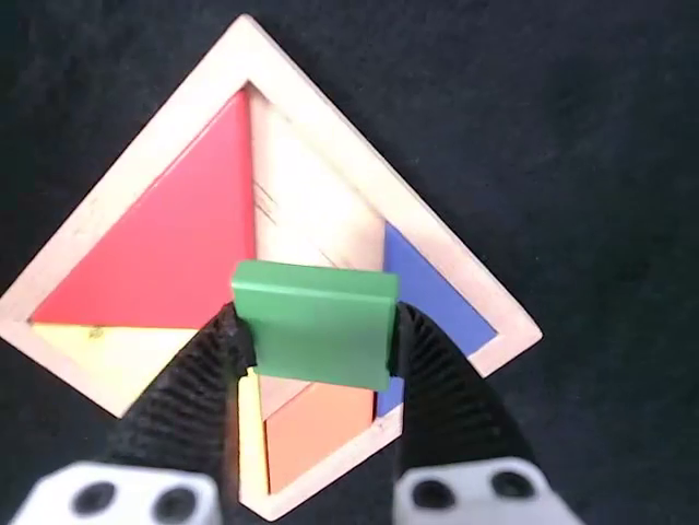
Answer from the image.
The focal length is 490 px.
Report the point-to-point distance between the red triangle @ (164,235) and the point at (216,139). Measure in mm.
Around 32 mm
Let me know the depth of the red triangle @ (164,235). Measure in mm.
Around 140 mm
What is the depth value of the point at (156,253) (mm)?
Around 142 mm
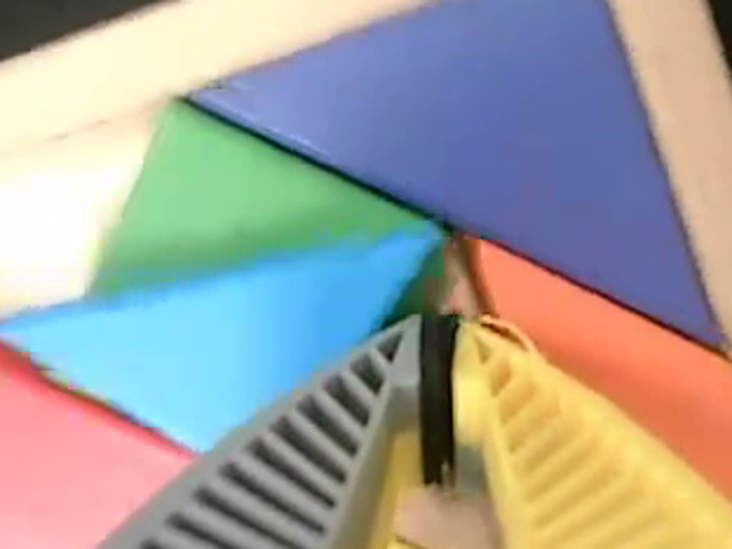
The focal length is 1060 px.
Report the point-to-point distance between the light blue triangle @ (214,331) and the dark blue triangle @ (496,106). Measure in mm.
Around 42 mm
Let me know the depth of the light blue triangle @ (214,331). Measure in mm.
Around 127 mm
What is the depth value of the dark blue triangle @ (496,106) (mm)?
Around 123 mm
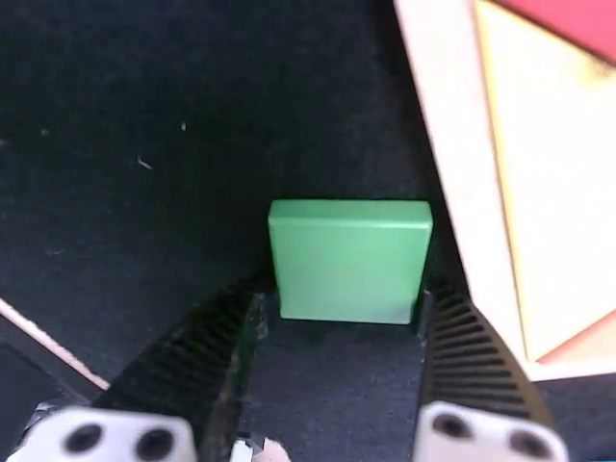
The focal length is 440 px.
Report the point-to-point distance between the wooden tray @ (437,144) and the green square @ (348,261). Measure in mm.
Around 36 mm
Let me know the depth of the green square @ (348,261). Measure in mm.
Around 105 mm
What is the depth value of the point at (528,331) (mm)?
Around 115 mm
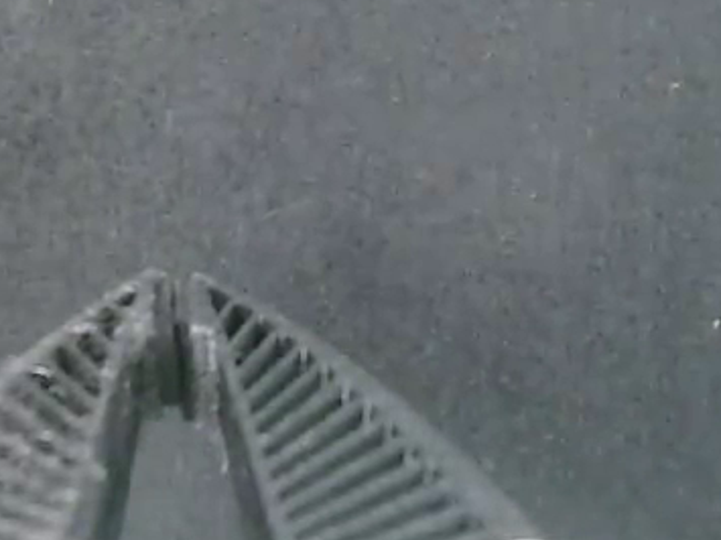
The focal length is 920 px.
Report the point-to-point distance between the point at (390,21) and the point at (673,429). Measure in mm.
Around 94 mm
Let me know the depth of the point at (522,419). Measure in mm.
Around 176 mm
What is the depth value of the point at (673,429) (mm)?
Around 182 mm
